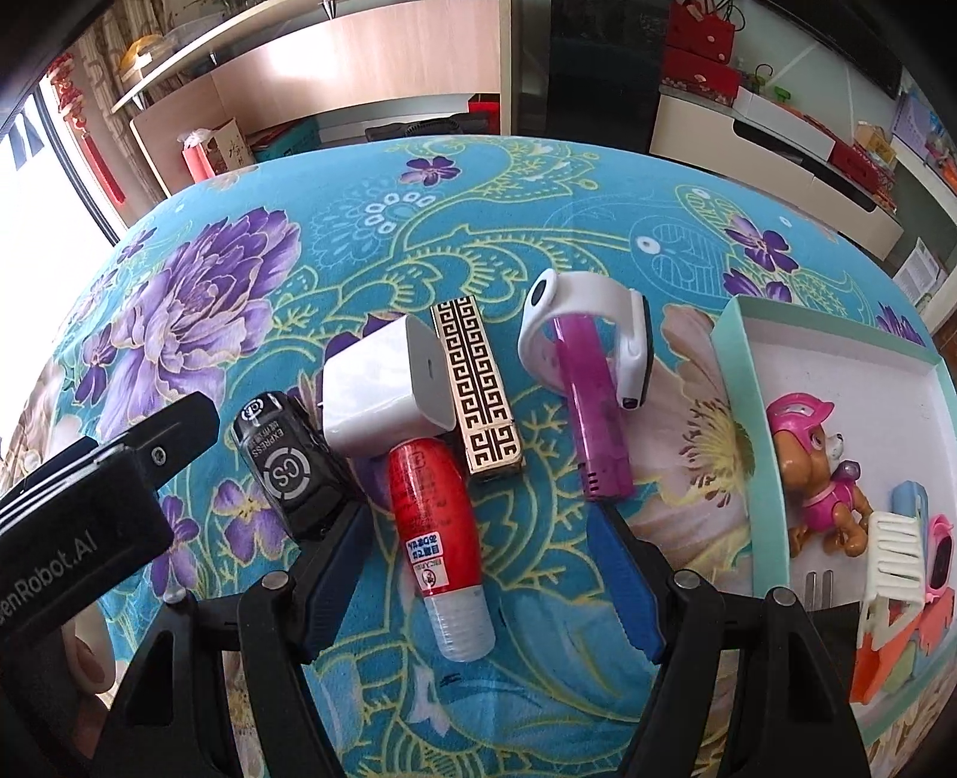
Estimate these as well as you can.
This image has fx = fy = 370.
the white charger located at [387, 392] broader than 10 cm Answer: Nope
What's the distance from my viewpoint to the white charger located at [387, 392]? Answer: About 11.7 cm
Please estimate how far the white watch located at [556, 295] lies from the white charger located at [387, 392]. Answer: About 6.3 cm
